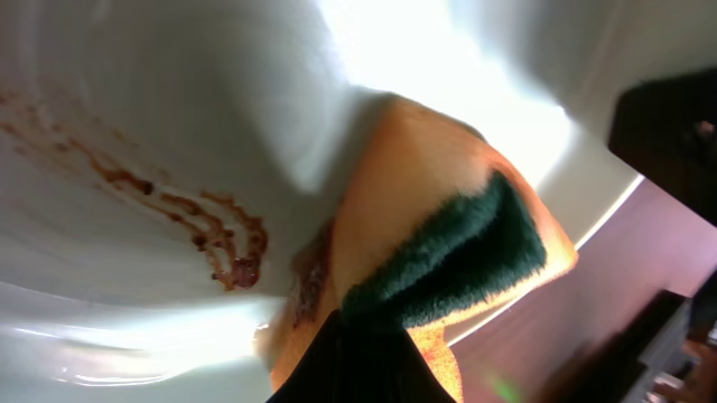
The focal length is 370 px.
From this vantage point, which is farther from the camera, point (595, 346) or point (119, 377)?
point (595, 346)

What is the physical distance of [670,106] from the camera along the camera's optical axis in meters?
0.073

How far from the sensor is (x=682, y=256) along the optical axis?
14.53 inches

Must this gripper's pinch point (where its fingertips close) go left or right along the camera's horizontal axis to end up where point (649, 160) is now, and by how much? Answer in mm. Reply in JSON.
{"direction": "right", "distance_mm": 65}

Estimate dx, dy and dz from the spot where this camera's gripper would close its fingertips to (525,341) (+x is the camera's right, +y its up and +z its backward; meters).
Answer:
(0.104, -0.054, -0.132)

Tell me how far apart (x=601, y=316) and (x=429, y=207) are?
0.934ft

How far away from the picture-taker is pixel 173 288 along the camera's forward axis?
9.3 cm

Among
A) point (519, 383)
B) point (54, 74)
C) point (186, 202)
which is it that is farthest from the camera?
point (519, 383)

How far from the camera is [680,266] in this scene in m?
0.372

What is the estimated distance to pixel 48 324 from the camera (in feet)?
0.266

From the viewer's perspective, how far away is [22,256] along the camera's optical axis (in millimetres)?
74

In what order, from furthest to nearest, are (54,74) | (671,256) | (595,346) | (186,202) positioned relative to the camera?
(671,256) → (595,346) → (186,202) → (54,74)

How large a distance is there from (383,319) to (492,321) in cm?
14.9

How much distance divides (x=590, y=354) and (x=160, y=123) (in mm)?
341

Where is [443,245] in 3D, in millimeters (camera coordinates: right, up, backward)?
(17, -9, -78)

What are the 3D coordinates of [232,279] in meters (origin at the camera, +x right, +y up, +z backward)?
(-0.036, -0.021, -0.101)

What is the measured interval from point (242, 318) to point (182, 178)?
0.047 m

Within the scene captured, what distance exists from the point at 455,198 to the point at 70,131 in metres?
0.078

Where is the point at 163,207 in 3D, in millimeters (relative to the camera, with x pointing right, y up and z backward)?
(-46, -1, -83)

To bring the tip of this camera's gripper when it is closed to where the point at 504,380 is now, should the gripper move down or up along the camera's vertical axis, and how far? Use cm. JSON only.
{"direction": "down", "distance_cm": 7.6}

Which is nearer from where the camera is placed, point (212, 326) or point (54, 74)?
point (54, 74)

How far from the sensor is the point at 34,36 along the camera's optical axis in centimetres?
6.2

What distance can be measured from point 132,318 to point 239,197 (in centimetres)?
4.0

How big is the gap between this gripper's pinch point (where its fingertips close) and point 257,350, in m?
0.039

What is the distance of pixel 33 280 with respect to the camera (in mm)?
76

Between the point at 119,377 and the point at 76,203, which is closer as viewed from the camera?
the point at 76,203

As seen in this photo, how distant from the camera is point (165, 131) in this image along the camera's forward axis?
78 mm
